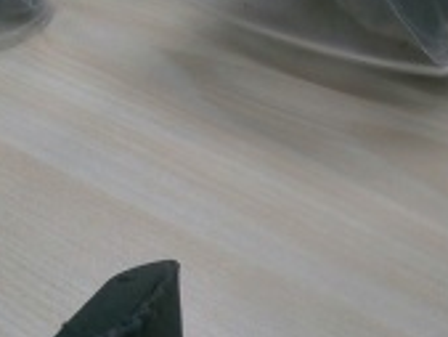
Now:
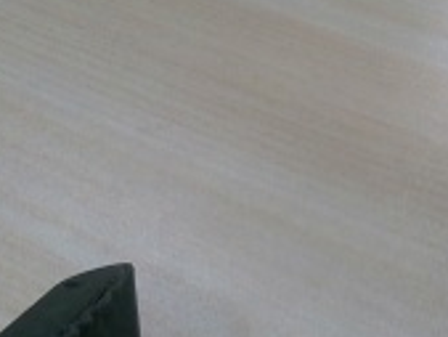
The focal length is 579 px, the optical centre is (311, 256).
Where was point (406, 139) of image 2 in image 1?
out of view
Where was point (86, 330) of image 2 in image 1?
on the gripper
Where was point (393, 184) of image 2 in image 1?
out of view
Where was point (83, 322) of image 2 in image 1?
on the gripper
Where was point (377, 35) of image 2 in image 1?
out of view
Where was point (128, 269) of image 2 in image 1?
on the gripper
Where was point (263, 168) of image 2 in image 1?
out of view
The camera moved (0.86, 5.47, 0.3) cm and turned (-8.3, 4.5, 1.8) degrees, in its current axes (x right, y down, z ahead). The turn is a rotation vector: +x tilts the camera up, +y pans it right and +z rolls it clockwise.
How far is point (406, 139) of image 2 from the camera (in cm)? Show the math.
In image 1: out of view, so can't triangulate
Depth by eye ~ 12.9 cm
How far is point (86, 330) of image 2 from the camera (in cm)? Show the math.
In image 1: it moves with the camera, so can't triangulate
Depth by eye ~ 7.0 cm
